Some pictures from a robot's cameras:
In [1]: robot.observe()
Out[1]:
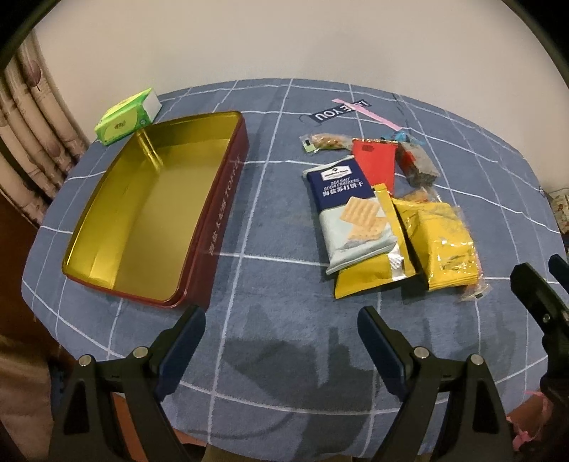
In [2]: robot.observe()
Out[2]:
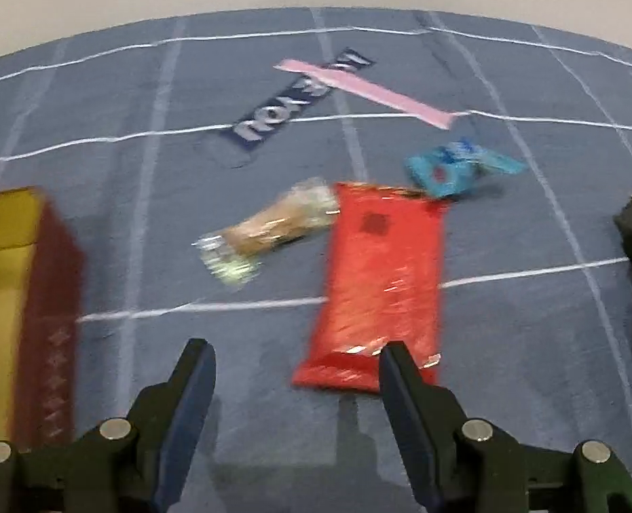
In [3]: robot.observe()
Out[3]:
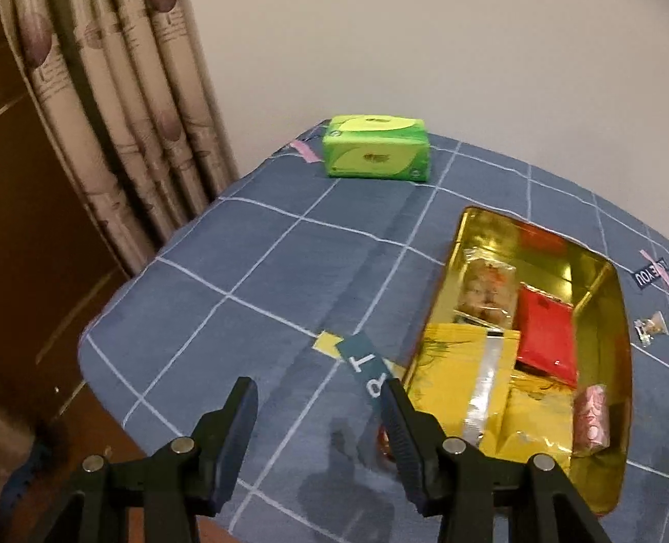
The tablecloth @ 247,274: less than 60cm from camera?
Yes

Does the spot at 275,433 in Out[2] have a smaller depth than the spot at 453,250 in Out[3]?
Yes

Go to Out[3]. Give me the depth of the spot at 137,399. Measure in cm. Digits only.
21.1

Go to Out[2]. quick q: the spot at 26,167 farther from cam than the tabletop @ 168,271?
Yes

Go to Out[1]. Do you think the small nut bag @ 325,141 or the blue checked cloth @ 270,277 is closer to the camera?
blue checked cloth

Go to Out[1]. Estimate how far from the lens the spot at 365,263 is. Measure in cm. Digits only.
16.2

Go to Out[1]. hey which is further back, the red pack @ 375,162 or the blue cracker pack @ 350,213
red pack

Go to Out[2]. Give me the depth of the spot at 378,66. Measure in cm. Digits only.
29.8

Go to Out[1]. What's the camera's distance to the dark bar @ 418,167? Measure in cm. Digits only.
20.7

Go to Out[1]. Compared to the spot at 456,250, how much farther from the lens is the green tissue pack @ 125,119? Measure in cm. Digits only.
16.2

